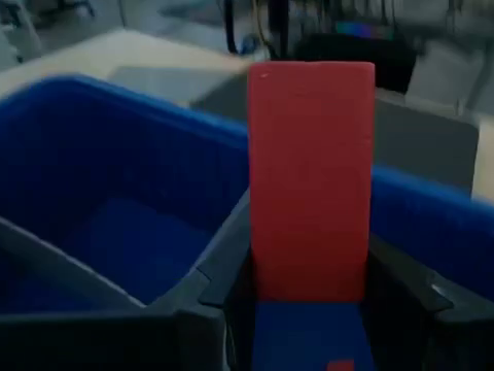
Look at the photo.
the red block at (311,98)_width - 3 cm
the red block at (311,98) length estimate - 6 cm
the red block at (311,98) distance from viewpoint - 8 cm
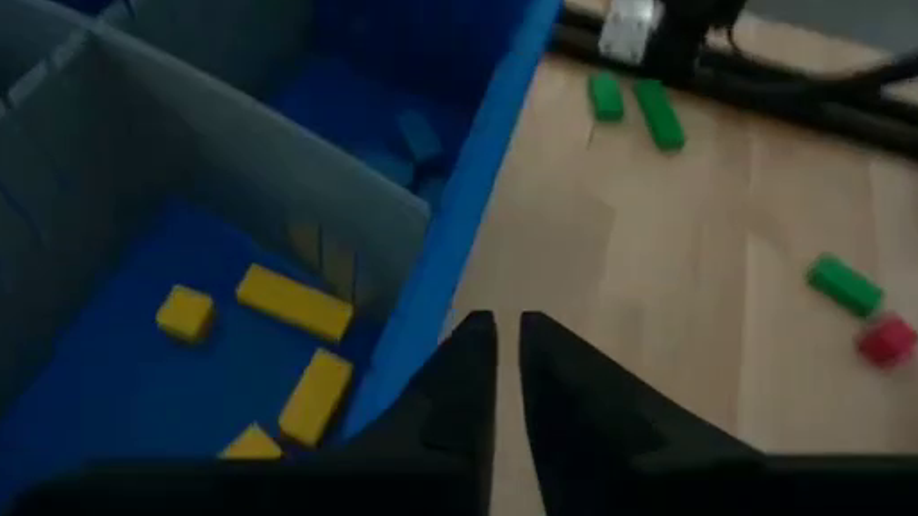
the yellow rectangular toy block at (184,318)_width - 4 cm
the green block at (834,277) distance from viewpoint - 53 cm
